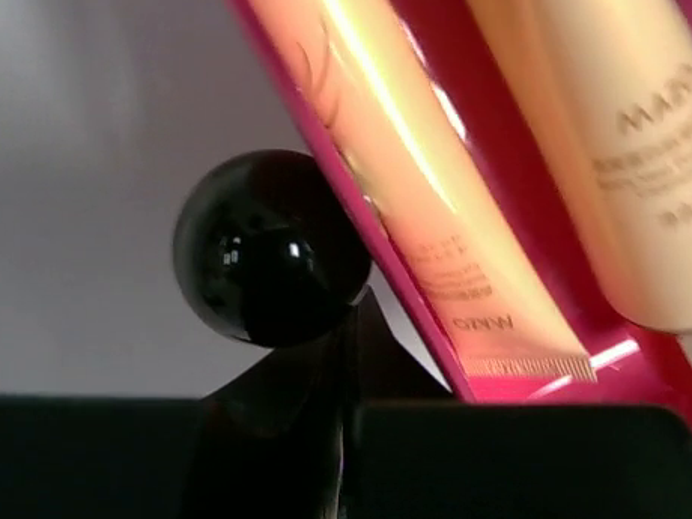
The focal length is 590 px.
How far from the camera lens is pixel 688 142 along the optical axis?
8.3 cm

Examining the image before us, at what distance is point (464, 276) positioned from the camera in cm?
9.0

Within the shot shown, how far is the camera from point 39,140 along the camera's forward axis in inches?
5.72

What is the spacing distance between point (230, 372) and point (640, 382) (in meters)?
0.112

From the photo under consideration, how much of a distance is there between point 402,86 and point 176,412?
0.060 meters

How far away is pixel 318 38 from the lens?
0.077m

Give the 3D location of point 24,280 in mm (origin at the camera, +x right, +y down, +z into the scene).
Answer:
(-82, 5, 154)

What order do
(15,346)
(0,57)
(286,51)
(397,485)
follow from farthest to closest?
(15,346) → (0,57) → (286,51) → (397,485)

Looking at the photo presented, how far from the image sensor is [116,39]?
14.3cm

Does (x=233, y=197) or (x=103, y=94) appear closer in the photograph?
(x=233, y=197)

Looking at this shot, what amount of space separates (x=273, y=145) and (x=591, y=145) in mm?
96

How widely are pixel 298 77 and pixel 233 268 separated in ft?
0.101

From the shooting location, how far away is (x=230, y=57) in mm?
152

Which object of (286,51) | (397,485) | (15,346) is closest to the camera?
(397,485)

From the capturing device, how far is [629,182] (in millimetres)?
87

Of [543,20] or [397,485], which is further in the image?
[543,20]

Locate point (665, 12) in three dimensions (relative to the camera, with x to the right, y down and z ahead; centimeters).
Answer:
(4.5, -3.5, 7.9)

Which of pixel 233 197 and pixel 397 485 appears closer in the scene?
pixel 397 485

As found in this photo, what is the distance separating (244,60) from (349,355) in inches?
3.61

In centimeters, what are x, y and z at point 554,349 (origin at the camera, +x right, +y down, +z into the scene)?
(3.5, 1.5, 9.8)

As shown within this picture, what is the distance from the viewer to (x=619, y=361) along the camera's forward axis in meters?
0.129

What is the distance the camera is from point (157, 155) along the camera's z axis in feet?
0.506
